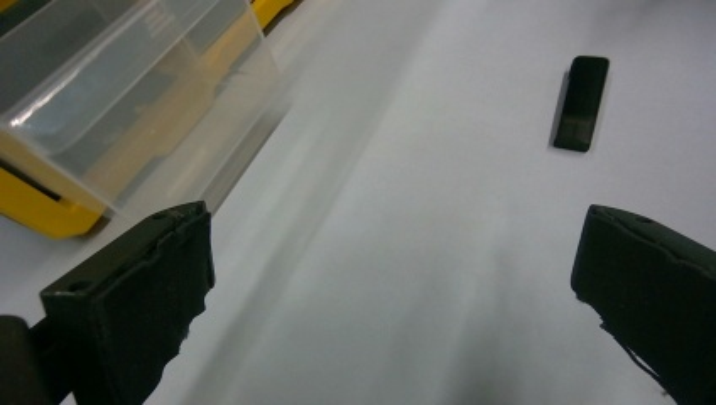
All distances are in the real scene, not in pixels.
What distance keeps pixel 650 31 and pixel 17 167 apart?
346 mm

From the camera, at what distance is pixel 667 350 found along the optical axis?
62mm

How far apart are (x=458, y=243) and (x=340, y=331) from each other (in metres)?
0.07

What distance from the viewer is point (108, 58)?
12.2 centimetres

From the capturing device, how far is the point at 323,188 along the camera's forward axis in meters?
0.20

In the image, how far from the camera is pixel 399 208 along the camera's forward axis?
7.19 inches

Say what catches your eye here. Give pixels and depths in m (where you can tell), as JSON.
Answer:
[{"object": "drawer", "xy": [127, 102]}, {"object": "block", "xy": [581, 103], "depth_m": 0.185}]

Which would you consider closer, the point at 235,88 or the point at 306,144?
the point at 235,88

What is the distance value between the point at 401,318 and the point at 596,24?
22.0 cm

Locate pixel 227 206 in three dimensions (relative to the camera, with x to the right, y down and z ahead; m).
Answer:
(-0.074, 0.002, 0.207)

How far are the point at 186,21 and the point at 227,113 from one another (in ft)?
0.20

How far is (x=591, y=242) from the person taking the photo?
7.5cm

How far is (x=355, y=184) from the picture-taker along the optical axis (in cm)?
19.7

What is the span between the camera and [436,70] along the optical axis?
23.4 cm

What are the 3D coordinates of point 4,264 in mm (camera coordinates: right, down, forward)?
(-213, 37, 219)

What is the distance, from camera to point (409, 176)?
0.631 feet

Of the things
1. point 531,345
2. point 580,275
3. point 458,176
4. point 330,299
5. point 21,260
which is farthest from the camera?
point 21,260

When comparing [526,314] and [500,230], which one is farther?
[500,230]
